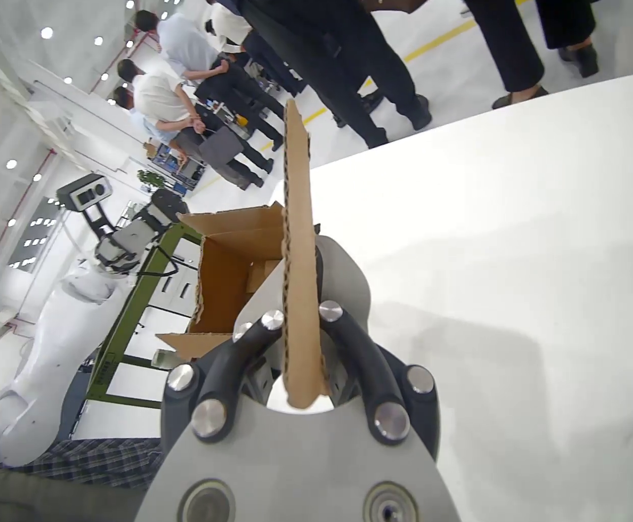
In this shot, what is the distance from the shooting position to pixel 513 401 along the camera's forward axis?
0.584ft

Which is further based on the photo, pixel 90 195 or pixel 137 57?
pixel 137 57

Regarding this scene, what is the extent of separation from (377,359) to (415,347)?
0.663ft

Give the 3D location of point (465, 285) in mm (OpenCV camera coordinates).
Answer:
(146, 23, 234)

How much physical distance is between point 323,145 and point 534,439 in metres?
2.044

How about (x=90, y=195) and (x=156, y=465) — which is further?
(x=156, y=465)

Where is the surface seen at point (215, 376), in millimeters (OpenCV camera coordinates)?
(-28, 32, 68)

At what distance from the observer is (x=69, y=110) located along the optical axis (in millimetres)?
3487

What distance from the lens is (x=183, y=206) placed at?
0.382 metres

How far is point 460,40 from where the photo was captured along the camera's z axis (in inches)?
48.14

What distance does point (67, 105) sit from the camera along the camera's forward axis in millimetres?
3458

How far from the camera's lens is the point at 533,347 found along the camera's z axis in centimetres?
18.0

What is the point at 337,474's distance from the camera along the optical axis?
0.052m

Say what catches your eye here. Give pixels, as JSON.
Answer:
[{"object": "carton", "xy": [226, 268]}]

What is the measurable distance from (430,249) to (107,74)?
23.468ft

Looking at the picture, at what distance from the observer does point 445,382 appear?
0.218 metres

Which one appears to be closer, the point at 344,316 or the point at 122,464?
the point at 344,316

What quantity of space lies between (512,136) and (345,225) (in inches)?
9.58
